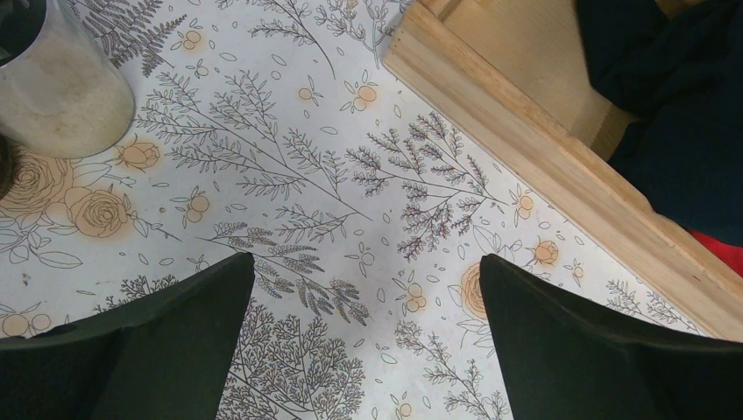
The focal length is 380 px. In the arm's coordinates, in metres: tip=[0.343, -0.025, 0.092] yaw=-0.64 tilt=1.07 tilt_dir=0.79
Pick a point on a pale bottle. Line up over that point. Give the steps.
Pale bottle: pixel (53, 87)
Where the gripper would land: (332, 270)
Gap right in the picture ≈ -0.130 m
Gap up in the picture ≈ 0.072 m
Picture right, in the arm's axes = (cos(yaw), sin(yaw)) = (cos(-0.64), sin(-0.64)) = (0.802, -0.597)
Picture up, in the arm's axes = (-sin(yaw), cos(yaw)) = (0.597, 0.802)
Move = gap right · picture right + gap up · picture up = -0.130 · (0.802, -0.597) + 0.072 · (0.597, 0.802) = (-0.061, 0.135) m
Target = tip + move = (0.343, -0.025) + (-0.061, 0.135) = (0.282, 0.110) m
Length of the move = √((-0.061)² + 0.135²) = 0.148 m
Lined up before moving (within 0.02 m)? 0.148 ≥ 0.02, so no
